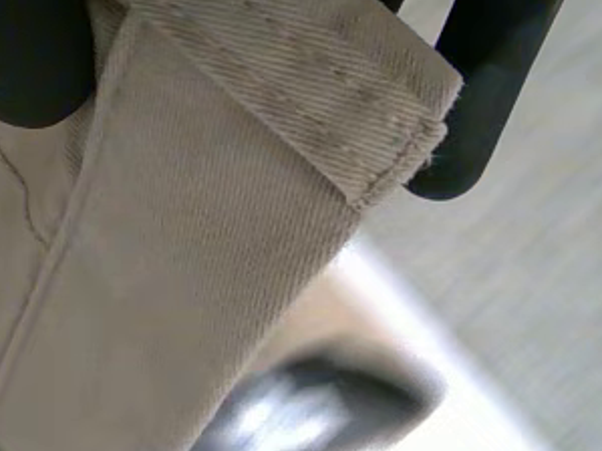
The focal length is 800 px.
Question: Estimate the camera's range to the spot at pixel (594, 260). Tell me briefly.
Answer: The range from the camera to the spot at pixel (594, 260) is 53.7 centimetres.

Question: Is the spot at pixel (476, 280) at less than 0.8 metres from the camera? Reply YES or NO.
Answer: YES

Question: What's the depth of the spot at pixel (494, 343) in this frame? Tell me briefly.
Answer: From the lens, the spot at pixel (494, 343) is about 56.1 centimetres away.

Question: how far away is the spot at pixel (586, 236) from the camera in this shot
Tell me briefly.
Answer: The spot at pixel (586, 236) is at a depth of 53.7 centimetres.

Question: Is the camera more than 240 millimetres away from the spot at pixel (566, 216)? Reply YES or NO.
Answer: YES

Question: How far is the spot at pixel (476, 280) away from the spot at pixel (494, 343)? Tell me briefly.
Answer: Straight-line distance, the spot at pixel (476, 280) to the spot at pixel (494, 343): 4.3 centimetres.

